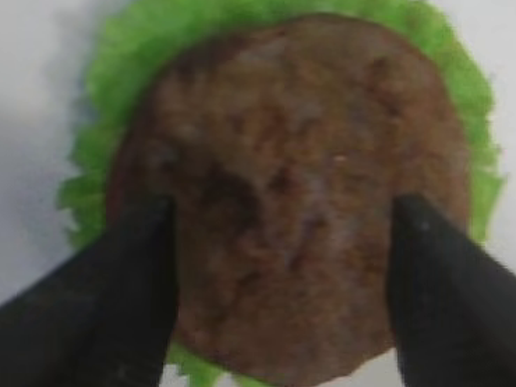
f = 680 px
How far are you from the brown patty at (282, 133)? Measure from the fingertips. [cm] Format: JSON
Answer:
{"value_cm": 3.9}
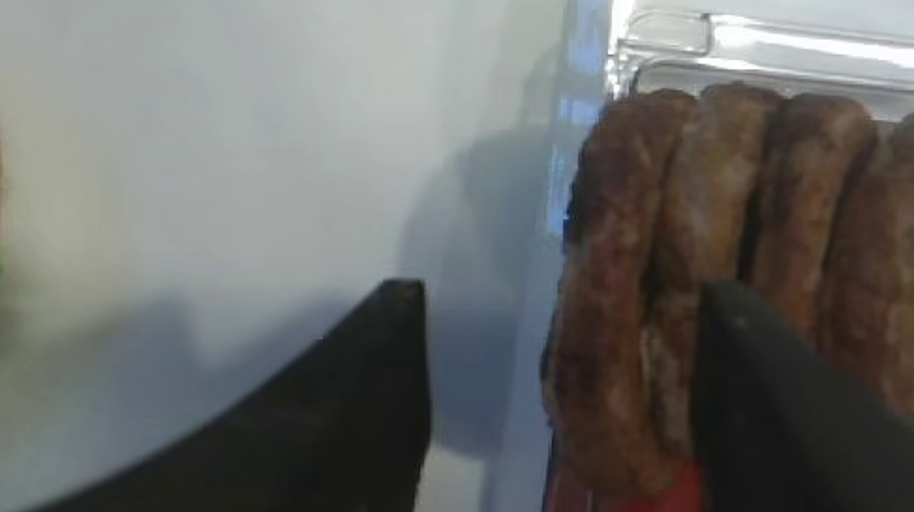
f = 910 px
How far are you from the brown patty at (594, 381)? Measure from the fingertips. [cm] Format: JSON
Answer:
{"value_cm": 4.9}
